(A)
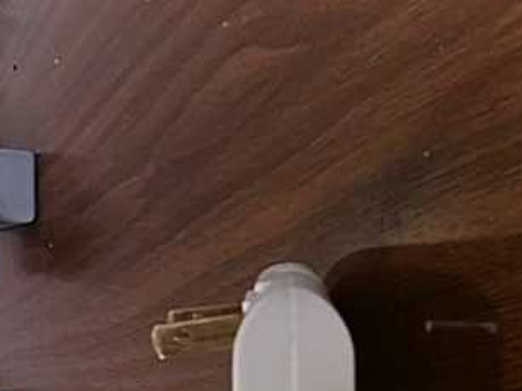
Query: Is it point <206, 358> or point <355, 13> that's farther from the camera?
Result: Point <206, 358>
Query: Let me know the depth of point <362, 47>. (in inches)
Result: 5.1in
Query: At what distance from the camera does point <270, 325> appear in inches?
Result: 3.0in
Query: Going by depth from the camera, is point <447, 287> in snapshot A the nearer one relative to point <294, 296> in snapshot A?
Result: No
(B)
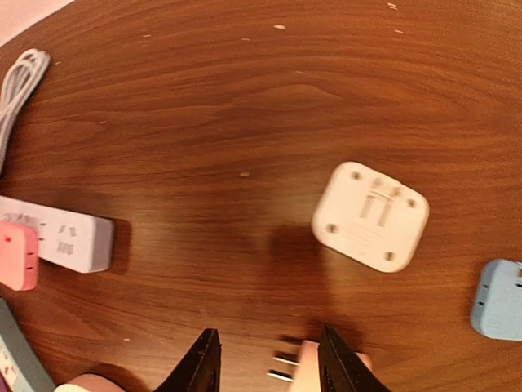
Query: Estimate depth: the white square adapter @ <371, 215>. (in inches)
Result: 6.2in
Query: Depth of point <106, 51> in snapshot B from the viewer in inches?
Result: 9.5in
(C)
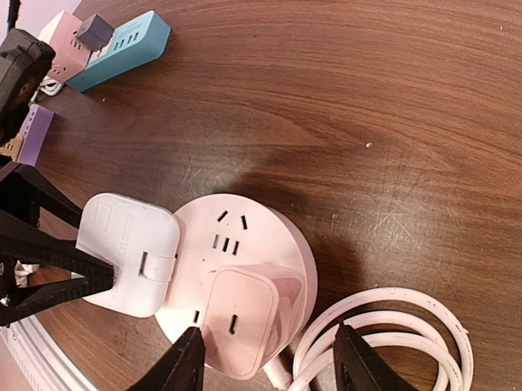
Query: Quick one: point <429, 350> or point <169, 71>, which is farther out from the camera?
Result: Point <169, 71>
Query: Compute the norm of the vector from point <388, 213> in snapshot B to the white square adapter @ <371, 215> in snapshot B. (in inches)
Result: 0.4in
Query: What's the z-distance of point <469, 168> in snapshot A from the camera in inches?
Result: 4.2in
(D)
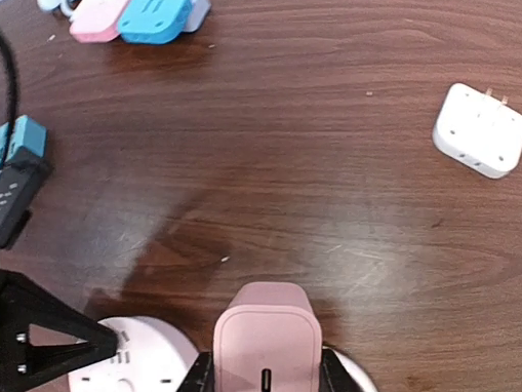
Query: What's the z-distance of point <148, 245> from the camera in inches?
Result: 9.9in
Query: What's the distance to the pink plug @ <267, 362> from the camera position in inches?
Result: 3.2in
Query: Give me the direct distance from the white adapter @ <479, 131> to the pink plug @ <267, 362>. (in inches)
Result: 8.4in
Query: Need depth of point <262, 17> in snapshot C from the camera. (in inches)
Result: 8.3in
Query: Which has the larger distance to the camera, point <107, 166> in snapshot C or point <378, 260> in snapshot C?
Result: Point <107, 166> in snapshot C
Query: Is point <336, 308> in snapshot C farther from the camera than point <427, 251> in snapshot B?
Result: No
